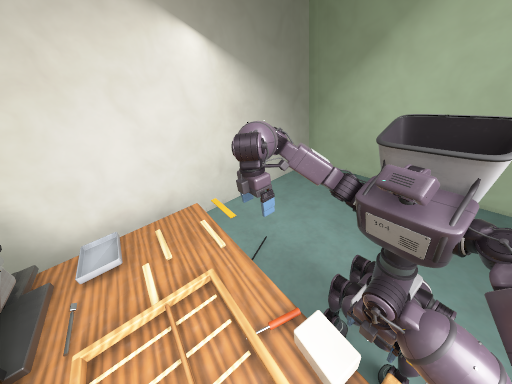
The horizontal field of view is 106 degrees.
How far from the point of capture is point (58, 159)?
184.5 centimetres

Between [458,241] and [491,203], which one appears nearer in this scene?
[458,241]

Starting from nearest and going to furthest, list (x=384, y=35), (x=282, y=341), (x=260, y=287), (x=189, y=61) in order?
(x=282, y=341) → (x=260, y=287) → (x=189, y=61) → (x=384, y=35)

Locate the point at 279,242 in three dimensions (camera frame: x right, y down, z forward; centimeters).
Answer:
(27.4, 58.8, 224.3)

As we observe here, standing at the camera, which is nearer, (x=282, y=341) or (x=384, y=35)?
(x=282, y=341)

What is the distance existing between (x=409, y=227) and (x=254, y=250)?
5.705 ft

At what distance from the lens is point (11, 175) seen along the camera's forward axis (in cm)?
170.5

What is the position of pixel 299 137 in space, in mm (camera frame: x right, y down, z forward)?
(828, -1038, 3665)

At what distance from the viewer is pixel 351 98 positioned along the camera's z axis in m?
2.949

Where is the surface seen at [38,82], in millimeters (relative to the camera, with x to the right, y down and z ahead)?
(-1830, -921, 1619)

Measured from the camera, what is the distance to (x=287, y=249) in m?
2.136

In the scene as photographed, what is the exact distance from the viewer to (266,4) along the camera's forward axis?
2.490m

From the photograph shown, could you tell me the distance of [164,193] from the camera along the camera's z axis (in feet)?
8.325

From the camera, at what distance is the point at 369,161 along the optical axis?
10.197ft

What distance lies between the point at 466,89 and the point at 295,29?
225.8cm

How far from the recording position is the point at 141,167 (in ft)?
7.478

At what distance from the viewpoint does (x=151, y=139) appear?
224.3cm

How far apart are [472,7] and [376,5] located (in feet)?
3.052

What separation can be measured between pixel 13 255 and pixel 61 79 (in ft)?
5.756

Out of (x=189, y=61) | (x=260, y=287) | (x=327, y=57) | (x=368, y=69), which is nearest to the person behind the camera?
(x=260, y=287)

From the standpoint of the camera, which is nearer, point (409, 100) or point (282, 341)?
point (282, 341)

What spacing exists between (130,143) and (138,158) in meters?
0.180

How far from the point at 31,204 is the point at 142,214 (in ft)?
3.110
